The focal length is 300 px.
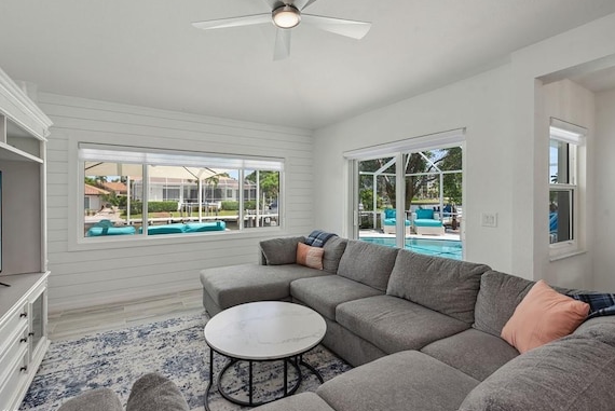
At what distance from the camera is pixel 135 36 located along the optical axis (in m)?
2.33

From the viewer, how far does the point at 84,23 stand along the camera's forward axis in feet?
7.03

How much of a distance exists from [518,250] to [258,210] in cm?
363

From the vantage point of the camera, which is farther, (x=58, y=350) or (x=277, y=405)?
(x=58, y=350)

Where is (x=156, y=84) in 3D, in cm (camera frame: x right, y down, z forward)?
(-171, -137, 323)

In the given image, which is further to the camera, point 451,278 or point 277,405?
point 451,278

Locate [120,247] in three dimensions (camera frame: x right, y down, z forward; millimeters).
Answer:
(-2487, 553, 3808)

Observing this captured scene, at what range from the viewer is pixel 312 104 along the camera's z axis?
4.04 meters

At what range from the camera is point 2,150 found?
1.85 metres

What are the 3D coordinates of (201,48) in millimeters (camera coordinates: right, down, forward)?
(-956, -1413, 2564)

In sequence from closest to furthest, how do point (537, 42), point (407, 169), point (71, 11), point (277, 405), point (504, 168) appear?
point (277, 405) → point (71, 11) → point (537, 42) → point (504, 168) → point (407, 169)

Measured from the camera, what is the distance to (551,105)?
120 inches

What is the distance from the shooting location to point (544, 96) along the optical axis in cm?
267

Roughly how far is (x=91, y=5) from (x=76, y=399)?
2.41 m

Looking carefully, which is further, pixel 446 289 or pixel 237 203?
pixel 237 203

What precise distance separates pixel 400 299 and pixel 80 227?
382 cm

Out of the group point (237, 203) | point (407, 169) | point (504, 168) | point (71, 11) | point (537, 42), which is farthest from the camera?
point (237, 203)

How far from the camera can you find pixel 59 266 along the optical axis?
11.3 ft

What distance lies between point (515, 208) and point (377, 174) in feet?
6.93

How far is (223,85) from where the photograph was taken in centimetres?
335

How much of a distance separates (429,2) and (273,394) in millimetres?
2866

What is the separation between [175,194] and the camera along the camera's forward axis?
4.35m

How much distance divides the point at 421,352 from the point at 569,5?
8.11ft
